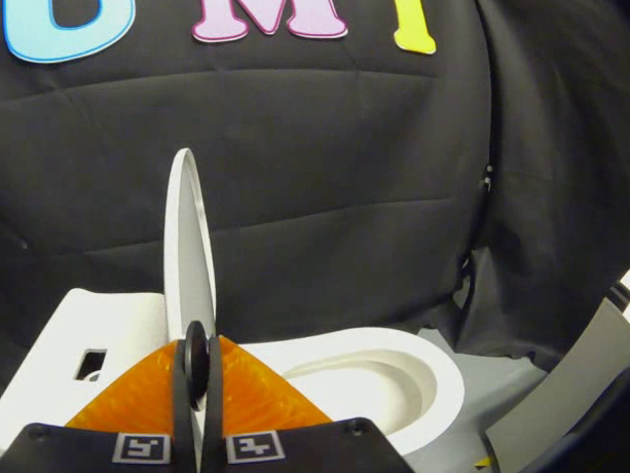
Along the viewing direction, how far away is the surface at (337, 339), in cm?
I'd estimate 64.2 centimetres.
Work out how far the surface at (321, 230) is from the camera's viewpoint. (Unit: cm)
About 86.7 centimetres from the camera.
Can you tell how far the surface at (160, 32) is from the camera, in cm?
The depth is 51.1 centimetres.
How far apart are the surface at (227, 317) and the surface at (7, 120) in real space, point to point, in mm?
I'd say 775 millimetres.
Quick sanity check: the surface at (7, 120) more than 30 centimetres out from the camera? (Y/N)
Y.
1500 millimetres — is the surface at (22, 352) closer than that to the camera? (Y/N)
Y.
